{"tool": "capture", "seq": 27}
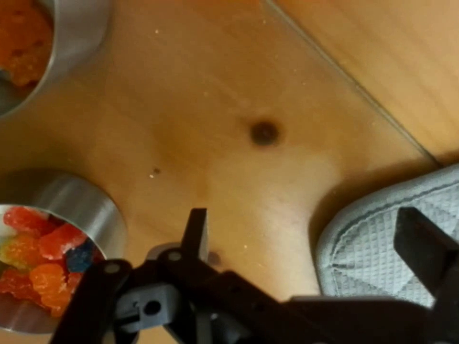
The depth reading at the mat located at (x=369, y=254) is 18 cm.
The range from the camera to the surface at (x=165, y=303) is 12 cm.
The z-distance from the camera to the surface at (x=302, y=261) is 20 cm.
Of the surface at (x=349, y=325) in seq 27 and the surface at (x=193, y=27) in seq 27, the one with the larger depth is the surface at (x=193, y=27) in seq 27.
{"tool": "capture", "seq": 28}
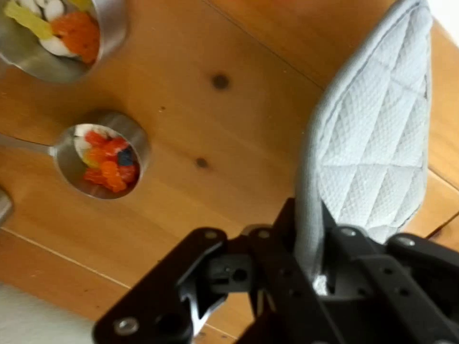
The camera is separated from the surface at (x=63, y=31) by 26 cm.
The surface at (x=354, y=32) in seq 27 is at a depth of 15 cm.
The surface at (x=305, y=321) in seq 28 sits 8 cm from the camera.
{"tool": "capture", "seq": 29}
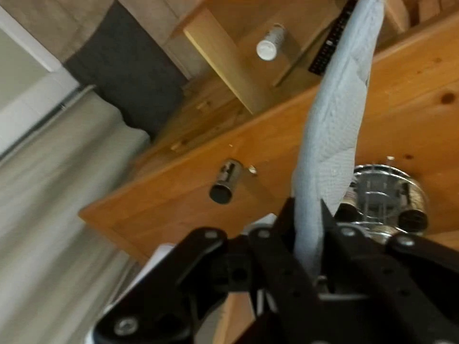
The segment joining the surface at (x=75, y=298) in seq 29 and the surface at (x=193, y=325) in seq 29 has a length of 153 cm.
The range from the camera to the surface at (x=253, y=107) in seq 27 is 16 cm.
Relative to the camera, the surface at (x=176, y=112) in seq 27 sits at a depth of 16 cm.
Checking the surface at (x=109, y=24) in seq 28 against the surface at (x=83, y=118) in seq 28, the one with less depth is the surface at (x=109, y=24) in seq 28.
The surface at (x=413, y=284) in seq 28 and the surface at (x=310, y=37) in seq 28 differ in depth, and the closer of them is the surface at (x=413, y=284) in seq 28.
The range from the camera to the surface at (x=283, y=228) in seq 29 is 13 cm.
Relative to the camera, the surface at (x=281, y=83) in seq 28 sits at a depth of 28 cm.
